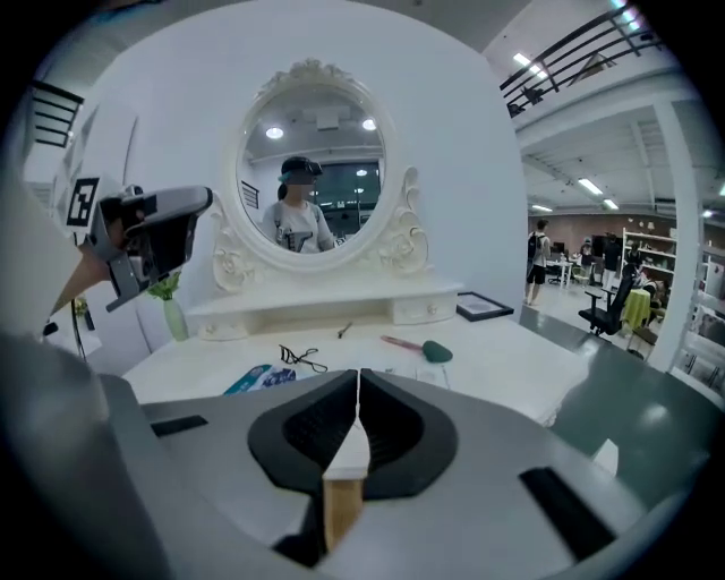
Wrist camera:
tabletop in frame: Y.
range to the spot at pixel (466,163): 45.0 centimeters.
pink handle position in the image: (419,348)
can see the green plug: N.
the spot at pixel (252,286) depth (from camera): 46.0 centimeters.
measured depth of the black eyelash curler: 28.3 centimeters.
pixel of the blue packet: (256,376)
